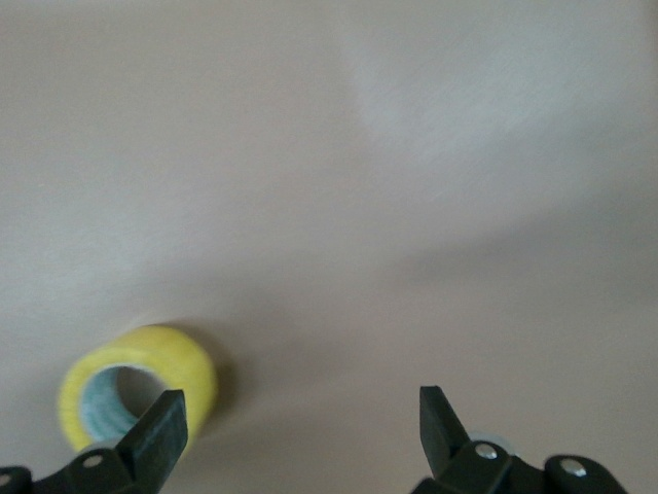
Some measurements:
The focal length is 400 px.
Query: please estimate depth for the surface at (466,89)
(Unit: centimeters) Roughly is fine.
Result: I'd say 32 cm.
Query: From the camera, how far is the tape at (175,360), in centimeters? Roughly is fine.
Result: It's roughly 32 cm from the lens.
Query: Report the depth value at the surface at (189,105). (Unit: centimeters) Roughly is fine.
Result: Approximately 33 cm.
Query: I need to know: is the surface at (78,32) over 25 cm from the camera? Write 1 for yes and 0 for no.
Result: 1
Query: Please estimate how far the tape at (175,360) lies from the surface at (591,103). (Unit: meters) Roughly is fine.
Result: Around 0.40 m.
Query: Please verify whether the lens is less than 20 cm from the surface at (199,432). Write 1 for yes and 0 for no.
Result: 0
